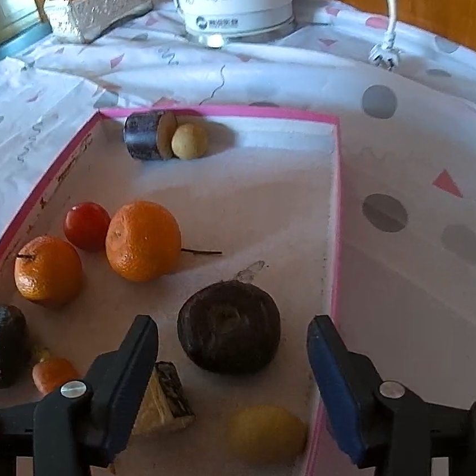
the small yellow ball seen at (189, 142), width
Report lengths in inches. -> 1 in
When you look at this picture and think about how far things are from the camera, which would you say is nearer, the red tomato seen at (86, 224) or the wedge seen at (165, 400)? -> the wedge
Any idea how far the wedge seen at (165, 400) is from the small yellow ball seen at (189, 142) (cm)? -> Best guess: 16 cm.
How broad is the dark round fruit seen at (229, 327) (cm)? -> That'd be about 4 cm.
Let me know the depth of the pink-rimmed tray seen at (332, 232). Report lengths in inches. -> About 7 in from the camera.
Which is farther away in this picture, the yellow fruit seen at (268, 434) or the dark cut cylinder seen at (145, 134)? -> The dark cut cylinder is more distant.
